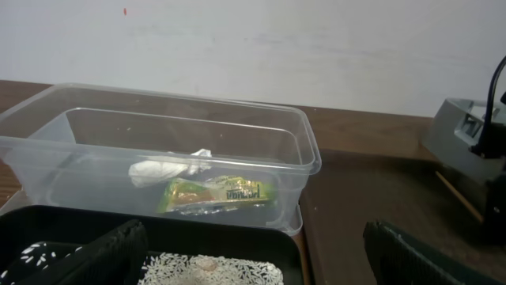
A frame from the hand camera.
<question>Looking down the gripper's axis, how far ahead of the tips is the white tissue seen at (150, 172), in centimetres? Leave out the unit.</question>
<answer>14.1</answer>
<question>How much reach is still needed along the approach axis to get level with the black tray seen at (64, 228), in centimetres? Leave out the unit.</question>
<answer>11.1</answer>
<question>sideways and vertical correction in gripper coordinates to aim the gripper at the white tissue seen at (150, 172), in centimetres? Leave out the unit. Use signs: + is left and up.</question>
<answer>10.2, -6.5</answer>
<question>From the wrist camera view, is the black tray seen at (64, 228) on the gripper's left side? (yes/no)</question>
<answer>yes</answer>
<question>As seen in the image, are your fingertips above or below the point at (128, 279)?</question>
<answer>above</answer>
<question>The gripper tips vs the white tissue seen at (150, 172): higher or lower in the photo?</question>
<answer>lower</answer>
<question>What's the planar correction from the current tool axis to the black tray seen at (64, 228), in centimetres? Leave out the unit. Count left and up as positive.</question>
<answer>18.2, -10.8</answer>
